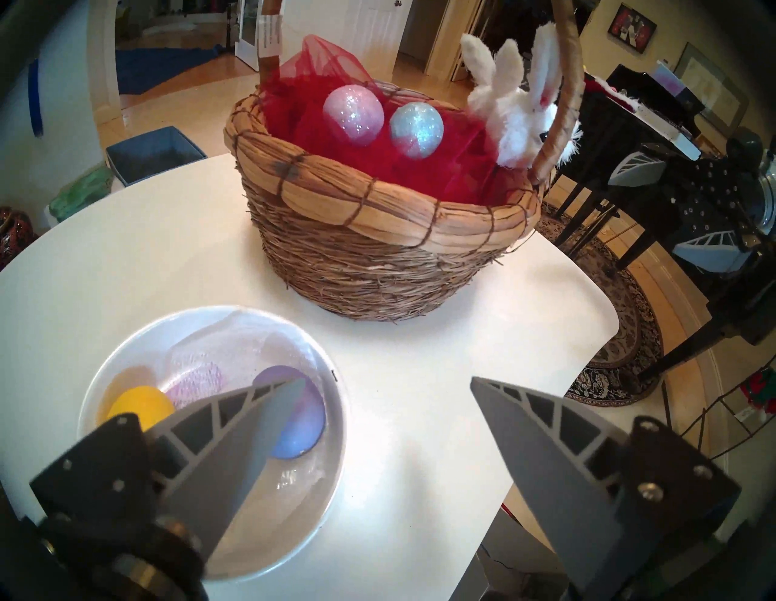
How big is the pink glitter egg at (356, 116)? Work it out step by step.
True span ≈ 3.9 cm
Edges: (340, 87), (370, 142)
Span in pixels = √((370 − 340)² + (142 − 87)²) = 63 px
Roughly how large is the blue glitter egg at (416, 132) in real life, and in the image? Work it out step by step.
True span ≈ 3.9 cm
Edges: (414, 102), (419, 159)
Span in pixels = √((419 − 414)² + (159 − 102)²) = 57 px
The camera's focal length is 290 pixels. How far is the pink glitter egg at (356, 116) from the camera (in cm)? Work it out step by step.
Depth = focal length × true span / span in pixels = 290 × 3.9 / 63 = 18.0 cm
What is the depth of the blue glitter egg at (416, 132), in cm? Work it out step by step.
Depth = focal length × true span / span in pixels = 290 × 3.9 / 57 = 19.8 cm
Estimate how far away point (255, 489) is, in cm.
14.9
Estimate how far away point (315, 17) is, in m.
2.161
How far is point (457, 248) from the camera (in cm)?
16.4
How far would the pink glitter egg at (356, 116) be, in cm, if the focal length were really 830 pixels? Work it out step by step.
Depth = focal length × true span / span in pixels = 830 × 3.9 / 63 = 51.4 cm
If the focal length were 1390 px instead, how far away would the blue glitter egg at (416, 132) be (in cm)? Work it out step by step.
Depth = focal length × true span / span in pixels = 1390 × 3.9 / 57 = 95.1 cm
